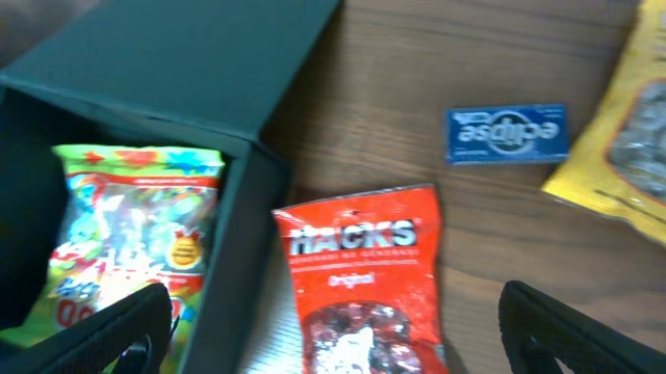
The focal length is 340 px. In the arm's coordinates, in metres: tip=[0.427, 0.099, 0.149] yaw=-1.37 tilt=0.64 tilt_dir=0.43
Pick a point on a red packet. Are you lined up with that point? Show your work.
Red packet: pixel (358, 281)
Going straight down, the gripper lands at: (363, 277)
Gap right in the picture: about -0.003 m
Gap up in the picture: about -0.003 m
Picture right, in the arm's axes = (cos(yaw), sin(yaw)) = (cos(-1.37), sin(-1.37)) = (0.199, -0.980)
Picture up, in the arm's axes = (-sin(yaw), cos(yaw)) = (0.980, 0.199)
Move = gap right * picture right + gap up * picture up = -0.003 * (0.199, -0.980) + (-0.003) * (0.980, 0.199) = (-0.004, 0.002) m
Target = tip + move = (0.427, 0.099) + (-0.004, 0.002) = (0.423, 0.101) m
Distance to move = sqrt((-0.004)^2 + 0.002^2) = 0.004 m
Lined up (within 0.02 m)? 0.004 < 0.02, so yes
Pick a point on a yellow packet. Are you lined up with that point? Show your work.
Yellow packet: pixel (624, 135)
Going straight down, the gripper lands at: (363, 277)
Gap right in the picture: about 0.165 m
Gap up in the picture: about 0.090 m
Picture right, in the arm's axes = (cos(yaw), sin(yaw)) = (cos(-1.37), sin(-1.37)) = (0.199, -0.980)
Picture up, in the arm's axes = (-sin(yaw), cos(yaw)) = (0.980, 0.199)
Move = gap right * picture right + gap up * picture up = 0.165 * (0.199, -0.980) + 0.090 * (0.980, 0.199) = (0.121, -0.144) m
Target = tip + move = (0.427, 0.099) + (0.121, -0.144) = (0.548, -0.045) m
Distance to move = sqrt(0.121^2 + (-0.144)^2) = 0.188 m
Lined up (within 0.02 m)? 0.188 >= 0.02, so no
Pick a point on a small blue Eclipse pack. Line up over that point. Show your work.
Small blue Eclipse pack: pixel (508, 132)
Going straight down, the gripper lands at: (363, 277)
Gap right in the picture: about 0.098 m
Gap up in the picture: about 0.095 m
Picture right, in the arm's axes = (cos(yaw), sin(yaw)) = (cos(-1.37), sin(-1.37)) = (0.199, -0.980)
Picture up, in the arm's axes = (-sin(yaw), cos(yaw)) = (0.980, 0.199)
Move = gap right * picture right + gap up * picture up = 0.098 * (0.199, -0.980) + 0.095 * (0.980, 0.199) = (0.113, -0.077) m
Target = tip + move = (0.427, 0.099) + (0.113, -0.077) = (0.540, 0.022) m
Distance to move = sqrt(0.113^2 + (-0.077)^2) = 0.137 m
Lined up before the move (within 0.02 m)? 0.137 >= 0.02, so no
